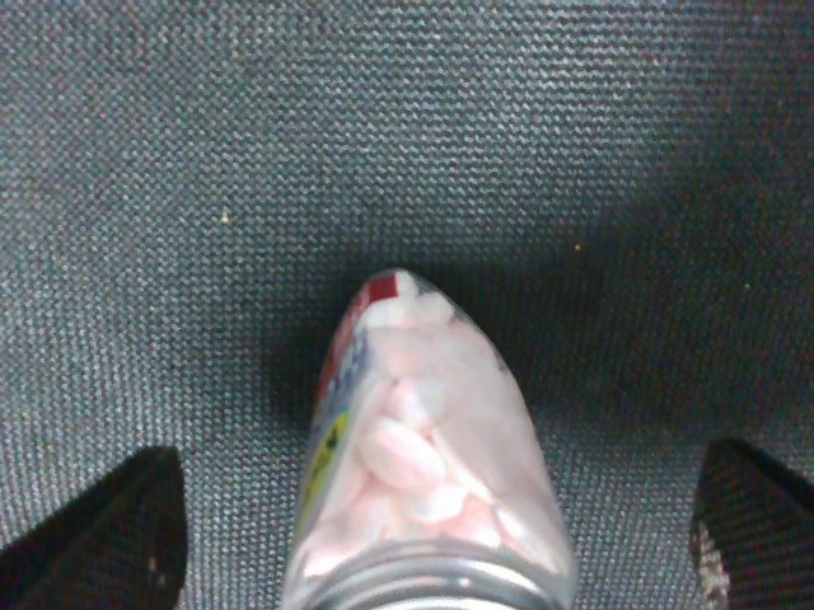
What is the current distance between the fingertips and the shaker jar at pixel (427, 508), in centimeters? 3.4 centimeters.
